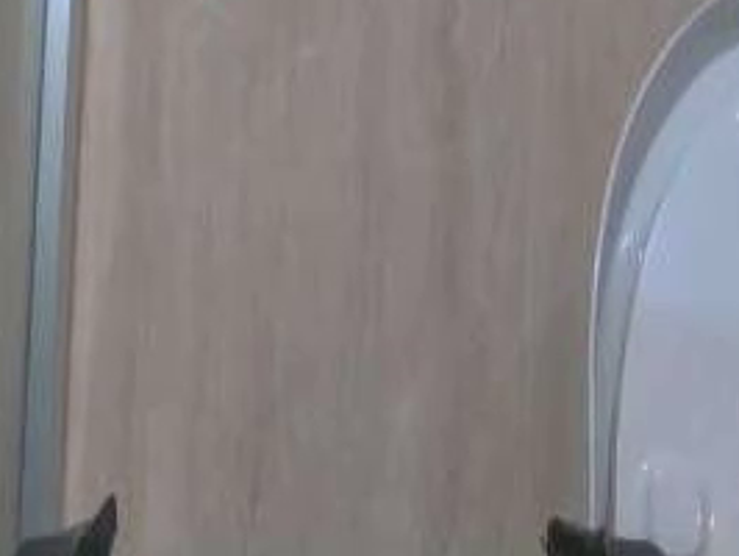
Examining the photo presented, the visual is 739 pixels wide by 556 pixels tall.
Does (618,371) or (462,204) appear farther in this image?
(462,204)

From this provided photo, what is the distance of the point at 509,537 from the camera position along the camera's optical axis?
80.2cm

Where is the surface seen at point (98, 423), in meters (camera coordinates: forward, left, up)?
(0.774, 0.241, -0.096)

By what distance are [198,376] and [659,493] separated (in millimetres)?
425

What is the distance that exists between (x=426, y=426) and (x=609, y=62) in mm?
311

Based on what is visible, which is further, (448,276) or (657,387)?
(448,276)

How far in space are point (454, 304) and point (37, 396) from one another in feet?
1.215

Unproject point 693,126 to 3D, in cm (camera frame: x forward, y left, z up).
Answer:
(60.1, -20.7, 7.4)

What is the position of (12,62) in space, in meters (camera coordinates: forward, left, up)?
(0.728, 0.302, 0.135)

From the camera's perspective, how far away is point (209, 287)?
0.800 metres

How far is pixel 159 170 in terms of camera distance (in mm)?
808

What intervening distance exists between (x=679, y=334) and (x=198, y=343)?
0.418m

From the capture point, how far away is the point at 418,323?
81.4 cm

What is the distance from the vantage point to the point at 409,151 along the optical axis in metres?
0.834

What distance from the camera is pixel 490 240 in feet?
2.723

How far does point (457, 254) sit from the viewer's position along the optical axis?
2.708 ft

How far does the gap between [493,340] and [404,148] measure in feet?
0.504

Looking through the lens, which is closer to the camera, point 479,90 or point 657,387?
point 657,387

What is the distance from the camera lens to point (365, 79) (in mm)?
840

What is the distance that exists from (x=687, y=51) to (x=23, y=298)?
0.535m

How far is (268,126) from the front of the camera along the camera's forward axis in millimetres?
825
